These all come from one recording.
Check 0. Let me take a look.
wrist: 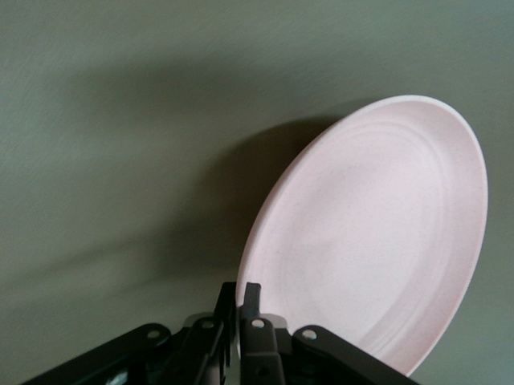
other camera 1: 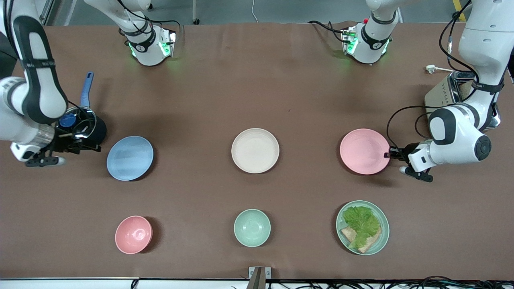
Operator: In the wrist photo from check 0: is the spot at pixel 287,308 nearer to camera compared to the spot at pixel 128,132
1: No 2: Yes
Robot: 1
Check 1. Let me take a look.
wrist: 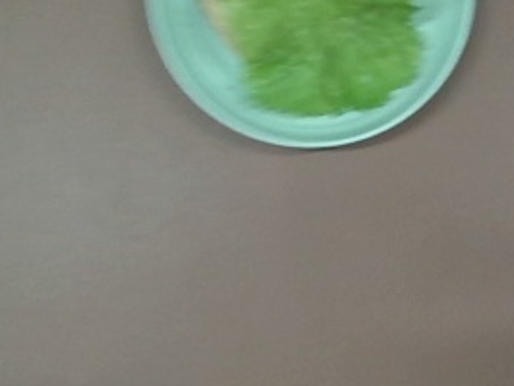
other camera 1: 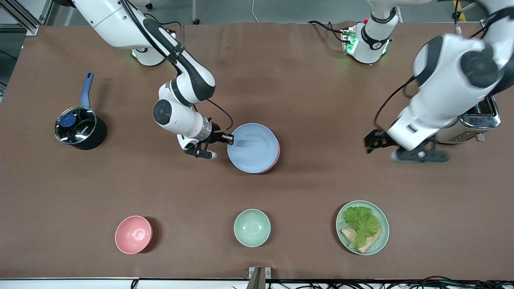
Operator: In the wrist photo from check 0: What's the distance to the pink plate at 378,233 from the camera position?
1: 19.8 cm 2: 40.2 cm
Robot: 1
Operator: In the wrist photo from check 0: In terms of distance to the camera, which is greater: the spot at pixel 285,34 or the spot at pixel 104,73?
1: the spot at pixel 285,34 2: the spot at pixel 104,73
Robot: 1
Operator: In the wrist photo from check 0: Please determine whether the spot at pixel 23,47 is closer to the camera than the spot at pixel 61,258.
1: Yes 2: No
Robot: 1
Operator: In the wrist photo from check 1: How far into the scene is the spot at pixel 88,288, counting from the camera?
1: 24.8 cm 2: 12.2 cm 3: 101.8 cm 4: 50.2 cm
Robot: 4
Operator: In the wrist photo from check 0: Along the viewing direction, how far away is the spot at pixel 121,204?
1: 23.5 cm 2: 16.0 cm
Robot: 2
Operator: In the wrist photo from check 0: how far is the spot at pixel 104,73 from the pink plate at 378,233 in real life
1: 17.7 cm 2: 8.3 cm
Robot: 1
